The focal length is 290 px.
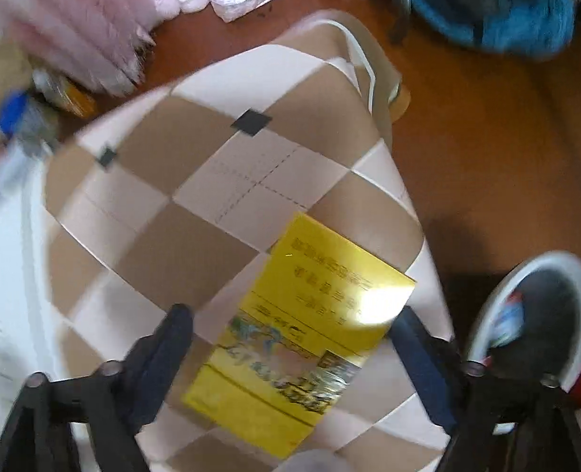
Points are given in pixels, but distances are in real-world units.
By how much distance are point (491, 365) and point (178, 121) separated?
60.9cm

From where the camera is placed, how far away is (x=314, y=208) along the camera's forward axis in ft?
0.42

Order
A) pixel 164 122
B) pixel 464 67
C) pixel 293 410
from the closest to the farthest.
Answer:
pixel 293 410 → pixel 164 122 → pixel 464 67

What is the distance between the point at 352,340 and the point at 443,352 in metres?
0.04

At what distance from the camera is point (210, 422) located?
5.05 inches

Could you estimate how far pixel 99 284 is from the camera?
0.448ft

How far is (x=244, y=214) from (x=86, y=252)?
0.10m

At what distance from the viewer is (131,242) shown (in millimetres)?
136

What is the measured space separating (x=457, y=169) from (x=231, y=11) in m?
0.67

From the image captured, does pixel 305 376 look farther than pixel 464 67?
No

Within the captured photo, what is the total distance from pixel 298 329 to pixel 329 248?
0.04 m

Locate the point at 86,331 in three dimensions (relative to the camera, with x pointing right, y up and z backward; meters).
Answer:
(-0.121, -0.058, -0.136)

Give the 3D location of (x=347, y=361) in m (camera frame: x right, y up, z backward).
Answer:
(0.024, -0.054, -0.116)

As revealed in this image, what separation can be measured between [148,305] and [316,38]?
6.82 inches

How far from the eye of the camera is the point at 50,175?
0.470 feet

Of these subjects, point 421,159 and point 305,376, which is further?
point 421,159

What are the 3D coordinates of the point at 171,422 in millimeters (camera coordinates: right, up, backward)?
(-66, -105, -130)

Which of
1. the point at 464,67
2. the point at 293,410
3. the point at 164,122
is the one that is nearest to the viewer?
the point at 293,410

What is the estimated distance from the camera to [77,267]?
0.454ft

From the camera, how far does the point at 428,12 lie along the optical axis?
46.7cm

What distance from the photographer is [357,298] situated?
0.12 metres

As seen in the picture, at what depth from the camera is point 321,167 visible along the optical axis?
0.13 meters

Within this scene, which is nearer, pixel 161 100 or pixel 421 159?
pixel 161 100
